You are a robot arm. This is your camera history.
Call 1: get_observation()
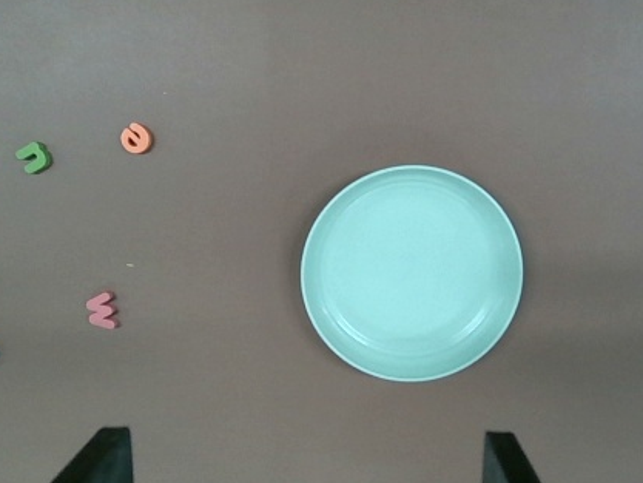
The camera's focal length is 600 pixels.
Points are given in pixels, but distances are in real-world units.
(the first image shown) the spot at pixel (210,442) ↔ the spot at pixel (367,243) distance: 25.5 centimeters
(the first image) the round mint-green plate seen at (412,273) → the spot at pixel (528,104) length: 18.5 centimeters
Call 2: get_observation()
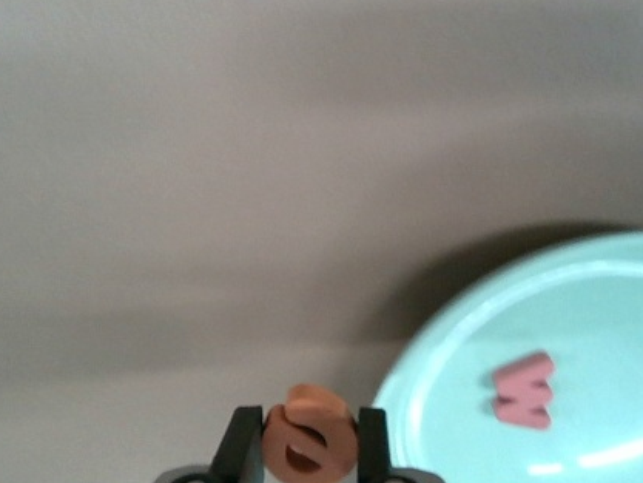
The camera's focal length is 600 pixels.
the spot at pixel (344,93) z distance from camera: 20.1 centimeters
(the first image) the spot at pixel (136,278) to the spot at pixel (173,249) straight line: 4.7 centimeters
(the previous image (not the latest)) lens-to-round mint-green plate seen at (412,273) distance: 55.1 centimeters
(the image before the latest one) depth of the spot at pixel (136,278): 57.3 centimeters
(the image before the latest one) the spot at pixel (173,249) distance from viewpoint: 56.6 centimeters
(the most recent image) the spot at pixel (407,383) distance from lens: 23.2 centimeters
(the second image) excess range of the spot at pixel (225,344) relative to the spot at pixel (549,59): 4.6 centimeters
